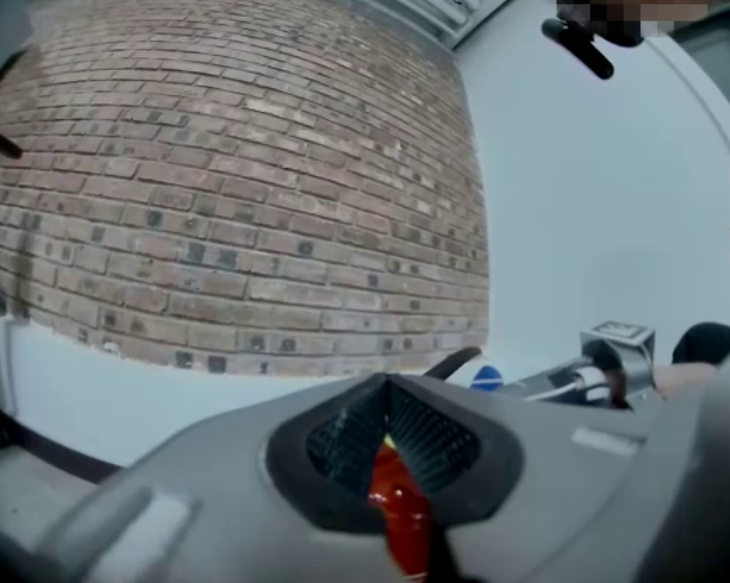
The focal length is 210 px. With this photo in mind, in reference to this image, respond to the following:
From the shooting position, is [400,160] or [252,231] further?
[400,160]

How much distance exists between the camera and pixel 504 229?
793mm

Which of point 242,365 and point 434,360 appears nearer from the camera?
point 242,365

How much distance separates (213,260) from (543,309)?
1040mm

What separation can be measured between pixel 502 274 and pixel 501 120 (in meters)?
0.83

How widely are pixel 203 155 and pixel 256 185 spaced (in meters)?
0.17

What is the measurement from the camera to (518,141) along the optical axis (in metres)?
0.71

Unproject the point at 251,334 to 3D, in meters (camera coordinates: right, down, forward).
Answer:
(-0.257, 0.101, 0.446)

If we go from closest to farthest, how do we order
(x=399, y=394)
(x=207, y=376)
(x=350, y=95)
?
(x=399, y=394) < (x=207, y=376) < (x=350, y=95)

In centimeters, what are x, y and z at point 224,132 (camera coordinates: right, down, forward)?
(-38.0, -41.0, 40.8)

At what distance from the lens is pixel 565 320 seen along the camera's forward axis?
56.7cm

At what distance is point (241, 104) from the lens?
0.42 m

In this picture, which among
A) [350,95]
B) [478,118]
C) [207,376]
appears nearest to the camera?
[207,376]

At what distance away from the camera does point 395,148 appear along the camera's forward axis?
25.44 inches

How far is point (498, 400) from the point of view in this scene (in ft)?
0.25

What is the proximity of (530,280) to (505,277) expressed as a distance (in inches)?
4.30

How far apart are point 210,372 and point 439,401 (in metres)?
0.51

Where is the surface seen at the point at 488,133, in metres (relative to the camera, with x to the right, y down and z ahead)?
(0.663, -0.841, 0.839)

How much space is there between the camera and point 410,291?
64.5 centimetres

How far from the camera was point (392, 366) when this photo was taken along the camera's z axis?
605mm

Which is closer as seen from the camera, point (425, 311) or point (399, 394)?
point (399, 394)

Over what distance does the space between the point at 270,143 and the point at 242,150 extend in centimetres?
7.8

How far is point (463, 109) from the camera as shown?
89.0 cm
